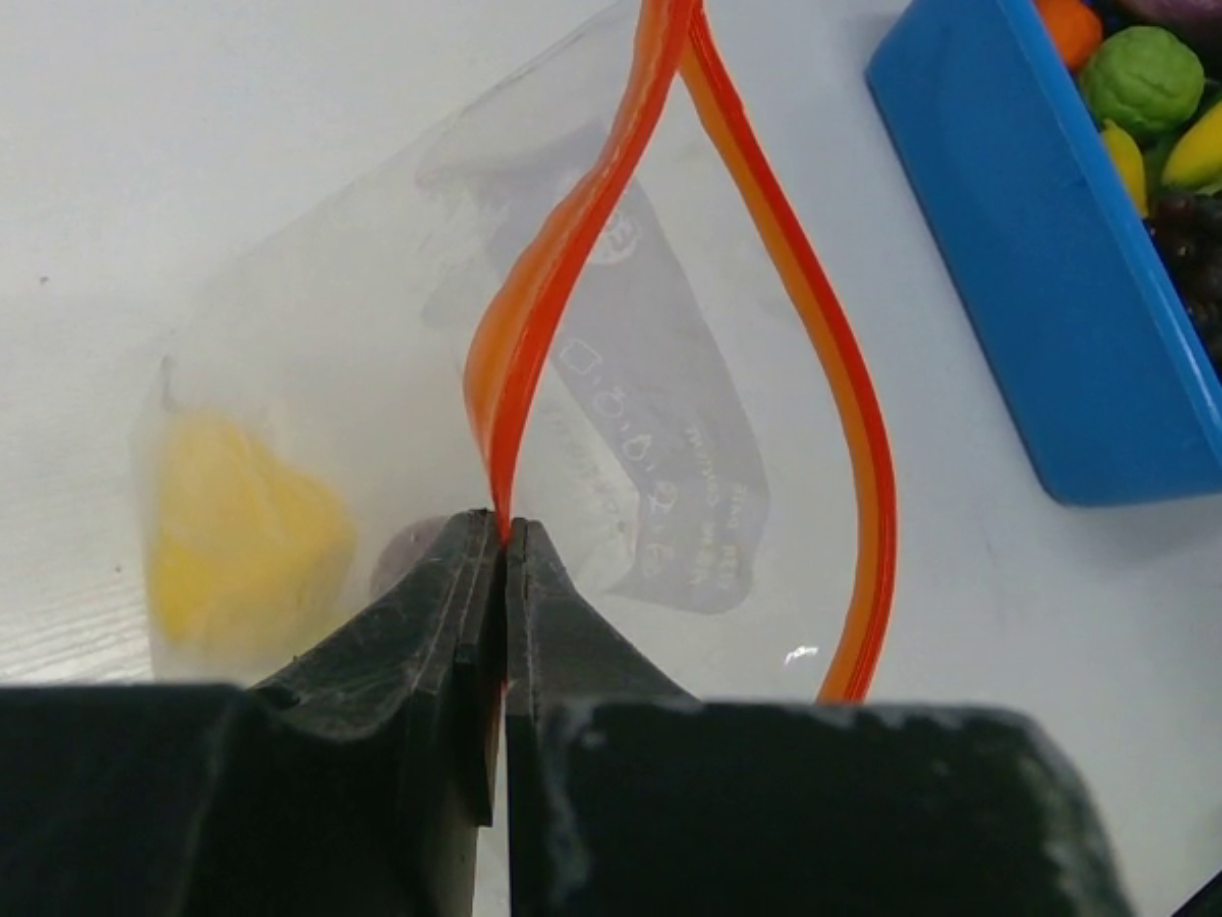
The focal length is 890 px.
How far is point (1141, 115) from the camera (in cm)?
54.4
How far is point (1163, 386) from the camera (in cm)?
44.7
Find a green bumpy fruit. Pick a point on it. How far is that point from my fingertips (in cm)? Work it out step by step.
Where the fingertips would meet: at (505, 537), depth ≈ 14.9 cm
Green bumpy fruit: at (1141, 76), depth ≈ 53.8 cm
Forward = object depth - fingertip depth = 53.8 - 14.9 = 38.9 cm
Right of the fingertips ≈ 37.9 cm
Down from the fingertips ≈ -24.0 cm
Straight-line distance = √(forward² + right² + down²) = √(38.9² + 37.9² + (-24.0)²) = 59.4 cm
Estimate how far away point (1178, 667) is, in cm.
53.8
